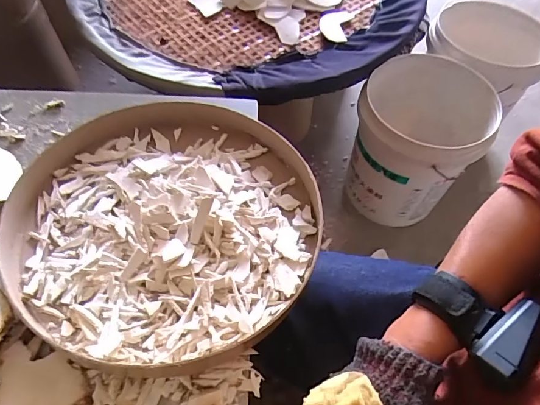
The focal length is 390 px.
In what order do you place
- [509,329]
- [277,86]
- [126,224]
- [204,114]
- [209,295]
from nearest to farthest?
[509,329] → [209,295] → [126,224] → [204,114] → [277,86]

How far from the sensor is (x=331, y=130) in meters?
1.206

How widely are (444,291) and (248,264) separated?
176mm

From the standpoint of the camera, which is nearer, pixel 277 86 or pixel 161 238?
pixel 161 238

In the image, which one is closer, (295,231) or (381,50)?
(295,231)

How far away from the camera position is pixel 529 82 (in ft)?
2.868

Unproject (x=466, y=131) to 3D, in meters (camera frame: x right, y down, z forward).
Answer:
(0.455, -0.165, 0.890)

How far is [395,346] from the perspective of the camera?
0.298m

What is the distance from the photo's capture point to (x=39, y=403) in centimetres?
31.8

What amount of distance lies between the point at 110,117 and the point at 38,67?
2.809ft

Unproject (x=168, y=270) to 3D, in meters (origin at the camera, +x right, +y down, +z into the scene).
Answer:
(-0.095, 0.064, 0.373)

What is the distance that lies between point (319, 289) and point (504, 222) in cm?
19.8

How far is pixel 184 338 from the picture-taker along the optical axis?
0.340 m

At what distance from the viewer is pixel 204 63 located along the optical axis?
0.846 meters

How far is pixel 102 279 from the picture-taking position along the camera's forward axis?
36.9 cm

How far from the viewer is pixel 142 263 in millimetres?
383

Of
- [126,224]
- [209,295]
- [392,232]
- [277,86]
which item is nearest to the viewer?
[209,295]

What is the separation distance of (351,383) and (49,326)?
0.263 m

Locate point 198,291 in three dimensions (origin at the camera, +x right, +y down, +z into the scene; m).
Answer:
(-0.065, 0.082, 0.363)

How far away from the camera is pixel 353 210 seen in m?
1.049

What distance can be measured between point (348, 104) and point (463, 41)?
0.375m

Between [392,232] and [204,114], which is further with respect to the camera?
[392,232]

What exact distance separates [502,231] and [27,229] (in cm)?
44.5
